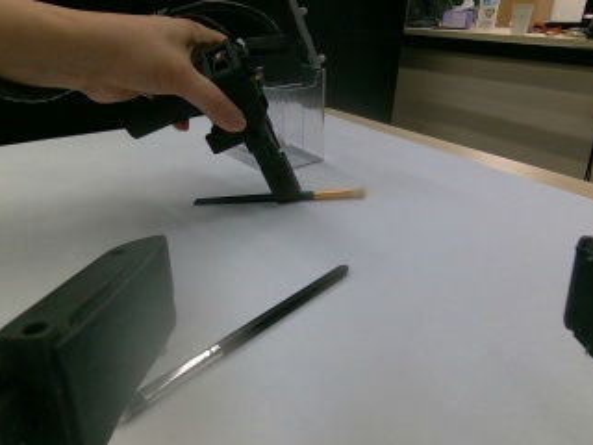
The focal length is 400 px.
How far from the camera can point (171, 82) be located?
0.935ft

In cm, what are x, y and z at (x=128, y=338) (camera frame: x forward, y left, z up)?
(7.5, 3.0, -2.1)

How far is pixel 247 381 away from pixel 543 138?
1528 millimetres

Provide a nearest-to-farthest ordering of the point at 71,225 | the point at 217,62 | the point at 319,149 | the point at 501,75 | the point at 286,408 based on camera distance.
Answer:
the point at 286,408
the point at 217,62
the point at 71,225
the point at 319,149
the point at 501,75

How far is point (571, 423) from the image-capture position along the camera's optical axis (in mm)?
166

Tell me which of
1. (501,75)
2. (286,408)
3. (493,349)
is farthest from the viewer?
(501,75)

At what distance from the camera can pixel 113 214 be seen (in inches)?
14.24

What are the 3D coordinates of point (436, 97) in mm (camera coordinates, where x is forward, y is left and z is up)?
(1635, -586, 523)

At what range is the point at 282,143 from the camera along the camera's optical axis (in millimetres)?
424

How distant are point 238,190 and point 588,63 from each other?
1.329m

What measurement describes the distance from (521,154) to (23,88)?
1569 mm

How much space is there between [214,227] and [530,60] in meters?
1.421

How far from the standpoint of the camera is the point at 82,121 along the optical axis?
2.555 feet

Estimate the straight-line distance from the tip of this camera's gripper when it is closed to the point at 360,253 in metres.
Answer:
0.185

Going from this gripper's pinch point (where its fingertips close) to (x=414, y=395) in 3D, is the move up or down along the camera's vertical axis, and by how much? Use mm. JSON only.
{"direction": "down", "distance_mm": 75}

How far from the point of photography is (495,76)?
142.1 cm

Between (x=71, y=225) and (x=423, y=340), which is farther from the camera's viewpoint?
(x=71, y=225)

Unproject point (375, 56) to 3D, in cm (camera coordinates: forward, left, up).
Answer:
(131.5, -26.3, 55.0)

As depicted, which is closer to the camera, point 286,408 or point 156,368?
point 286,408

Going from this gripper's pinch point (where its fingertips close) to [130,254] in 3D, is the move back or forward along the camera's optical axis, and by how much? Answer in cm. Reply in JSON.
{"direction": "back", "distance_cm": 2.9}

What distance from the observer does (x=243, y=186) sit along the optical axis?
16.00 inches

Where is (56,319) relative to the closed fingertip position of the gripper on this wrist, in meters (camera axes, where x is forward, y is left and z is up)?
(-0.050, 0.053, -0.008)

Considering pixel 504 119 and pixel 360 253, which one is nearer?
pixel 360 253

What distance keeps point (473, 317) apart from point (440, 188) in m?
0.188

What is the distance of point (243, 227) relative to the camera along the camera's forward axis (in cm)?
33.4

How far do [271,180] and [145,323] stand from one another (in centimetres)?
27.6

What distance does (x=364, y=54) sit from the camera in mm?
1273
